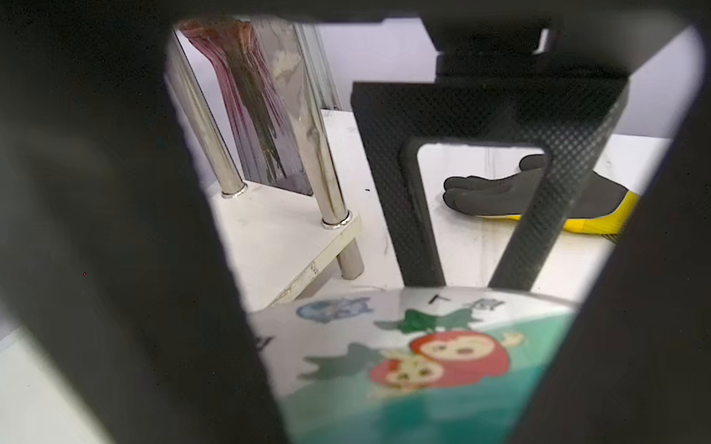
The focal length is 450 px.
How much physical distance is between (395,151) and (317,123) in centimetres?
30.1

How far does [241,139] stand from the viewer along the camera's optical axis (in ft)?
1.93

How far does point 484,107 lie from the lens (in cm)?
9.6

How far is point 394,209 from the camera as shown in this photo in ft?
0.35

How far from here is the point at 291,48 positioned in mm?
362

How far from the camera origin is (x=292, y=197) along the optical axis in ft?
1.67

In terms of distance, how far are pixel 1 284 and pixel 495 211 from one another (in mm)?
462

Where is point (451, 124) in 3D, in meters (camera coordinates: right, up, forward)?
(0.021, 0.019, 0.098)

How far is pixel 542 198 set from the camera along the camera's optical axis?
0.10m

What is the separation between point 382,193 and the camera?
0.349ft

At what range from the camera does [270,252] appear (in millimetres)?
436

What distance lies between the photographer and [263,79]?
564 mm

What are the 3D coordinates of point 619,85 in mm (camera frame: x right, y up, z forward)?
(53, 25, 89)

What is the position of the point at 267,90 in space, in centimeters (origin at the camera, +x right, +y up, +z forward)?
(-10.0, 14.2, 57.0)
